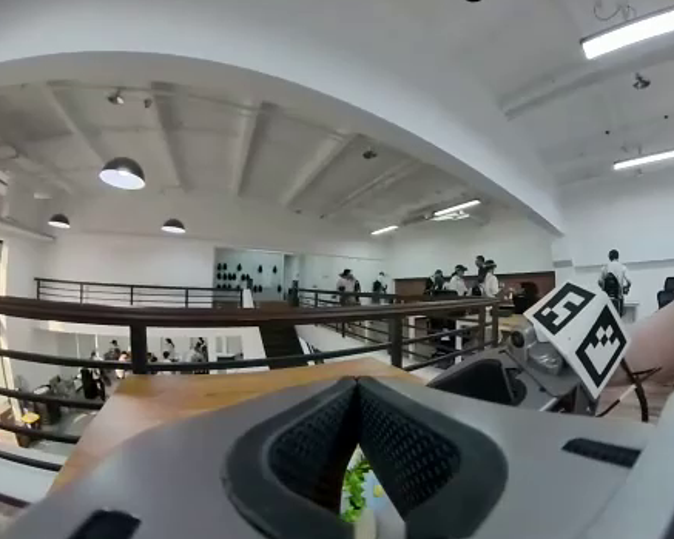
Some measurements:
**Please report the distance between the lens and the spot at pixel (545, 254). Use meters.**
3.93

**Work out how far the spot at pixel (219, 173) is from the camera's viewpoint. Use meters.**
4.94

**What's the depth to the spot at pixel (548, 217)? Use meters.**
2.81

